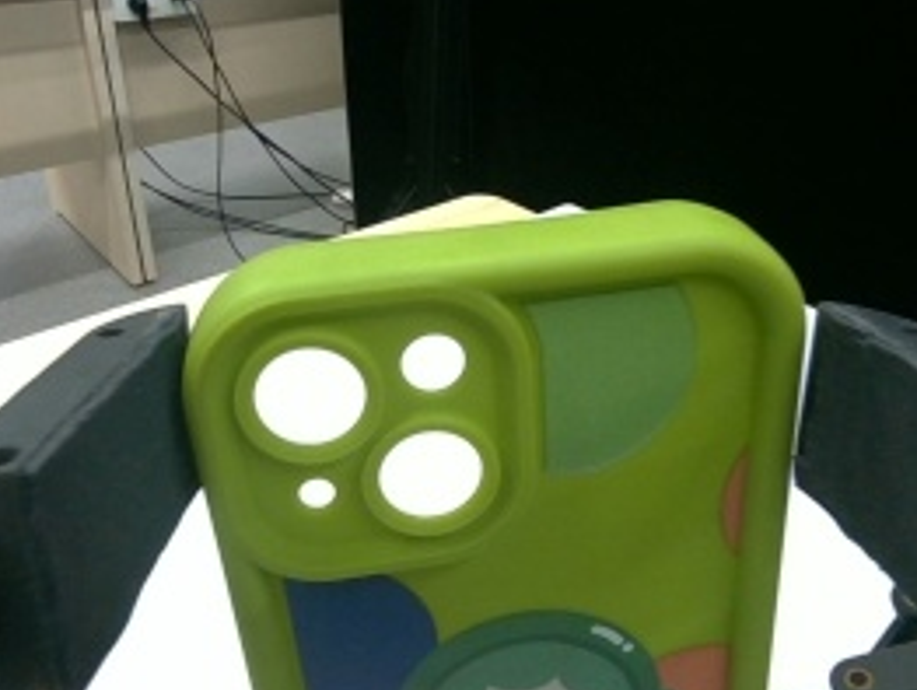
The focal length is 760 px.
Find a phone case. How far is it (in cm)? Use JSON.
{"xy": [488, 397], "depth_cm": 9.0}
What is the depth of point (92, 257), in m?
1.922
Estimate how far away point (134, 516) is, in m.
0.081
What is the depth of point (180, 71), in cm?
160.3
